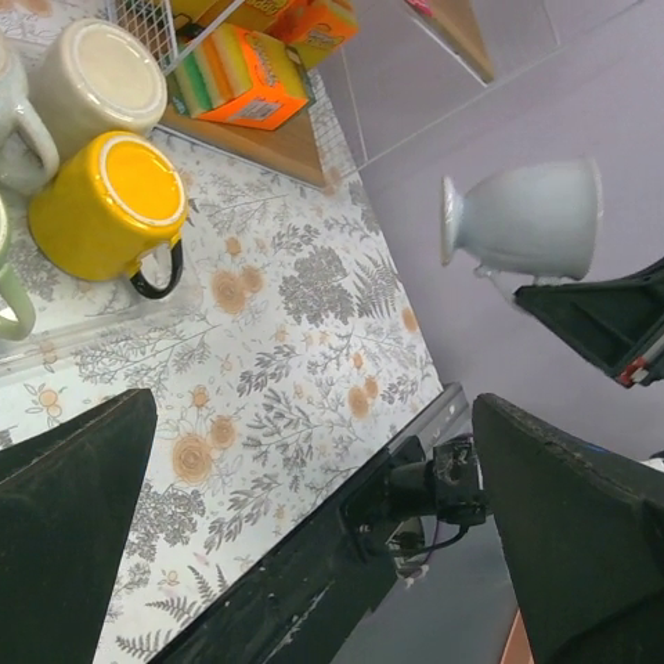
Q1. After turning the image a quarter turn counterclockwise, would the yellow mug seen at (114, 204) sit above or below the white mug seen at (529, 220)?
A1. below

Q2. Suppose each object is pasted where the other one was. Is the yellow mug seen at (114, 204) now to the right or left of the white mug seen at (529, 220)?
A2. right

